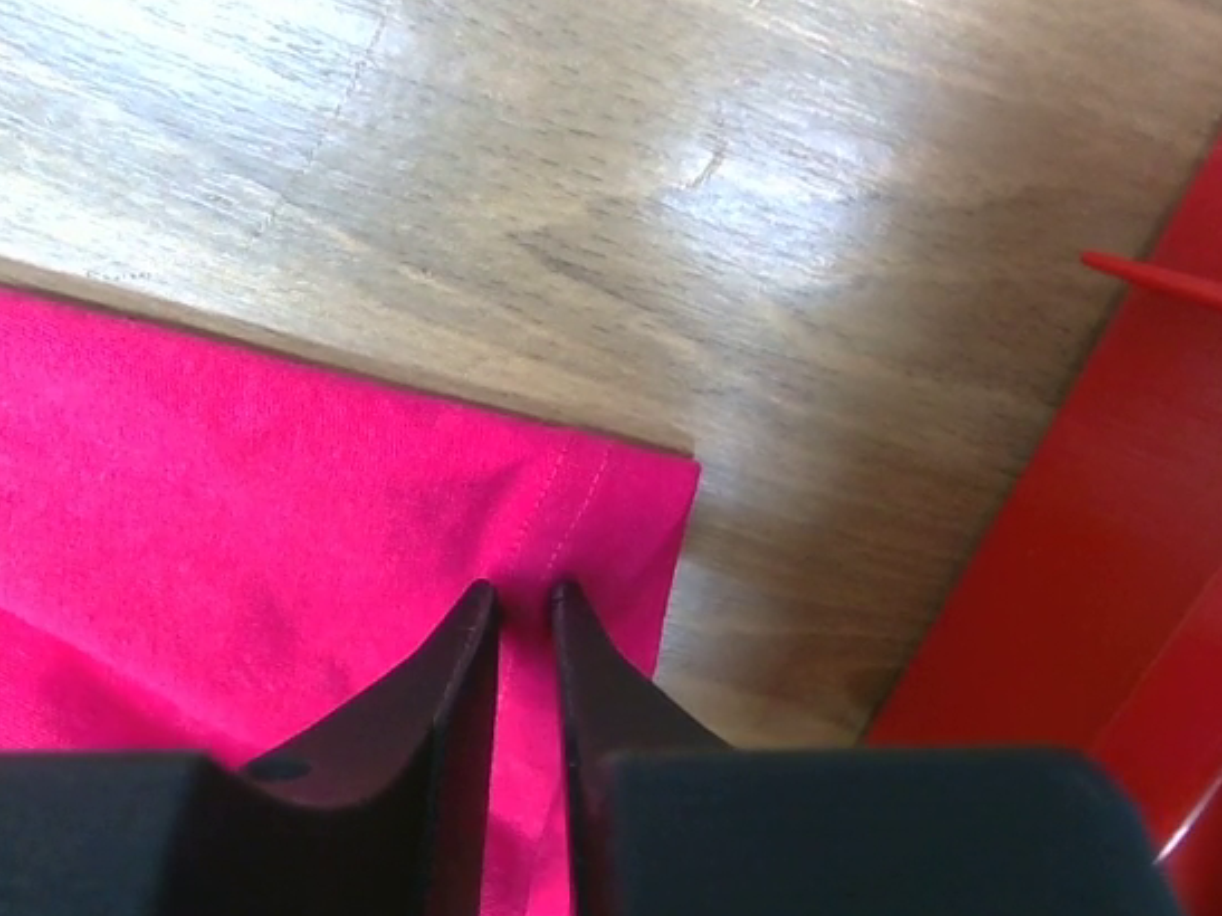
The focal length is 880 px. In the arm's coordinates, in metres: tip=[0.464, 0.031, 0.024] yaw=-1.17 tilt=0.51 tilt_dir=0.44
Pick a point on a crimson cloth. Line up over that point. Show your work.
Crimson cloth: at (121, 535)
Where the gripper would land: (522, 596)
Error right in the image ≈ -0.067 m
Error up in the image ≈ 0.012 m
Image right, in the arm's axes = (cos(yaw), sin(yaw)) = (cos(-1.17), sin(-1.17)) = (0.390, -0.921)
Image up, in the arm's axes = (-sin(yaw), cos(yaw)) = (0.921, 0.390)
Move = error right · image right + error up · image up = -0.067 · (0.390, -0.921) + 0.012 · (0.921, 0.390) = (-0.015, 0.066) m
Goal = tip + move = (0.464, 0.031) + (-0.015, 0.066) = (0.449, 0.097) m
Distance to move = √((-0.015)² + 0.066²) = 0.068 m
Lined up before the move (within 0.02 m)? 0.068 ≥ 0.02, so no
